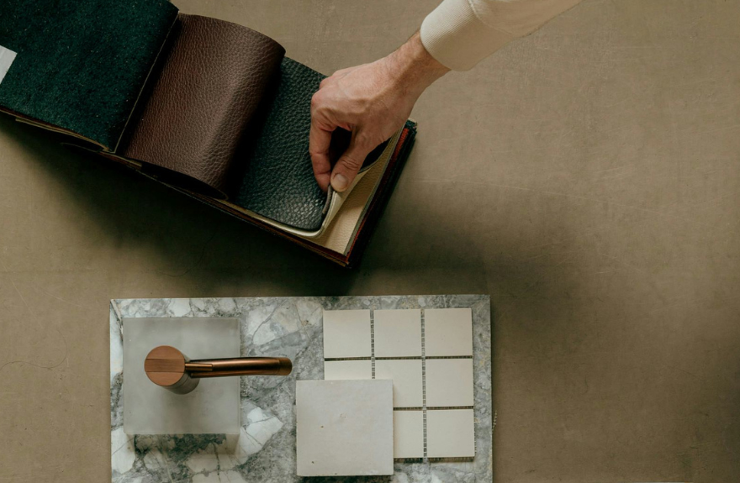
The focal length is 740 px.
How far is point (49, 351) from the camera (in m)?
0.81
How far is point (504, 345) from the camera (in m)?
0.81
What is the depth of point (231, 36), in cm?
71.3
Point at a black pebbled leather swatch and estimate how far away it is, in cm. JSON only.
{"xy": [288, 154], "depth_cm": 74.1}
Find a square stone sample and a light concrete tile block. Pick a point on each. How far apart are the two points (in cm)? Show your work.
Square stone sample: pixel (168, 404), depth ≈ 78.9 cm
Light concrete tile block: pixel (344, 427), depth ≈ 78.0 cm
Difference across the image ≈ 18.9 cm
Depth difference = 78.9 - 78.0 = 0.9 cm
Distance = √(difference across the image² + depth difference²) = √(18.9² + 0.9²) = 18.9 cm
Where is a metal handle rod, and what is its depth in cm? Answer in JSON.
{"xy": [239, 367], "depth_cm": 69.6}
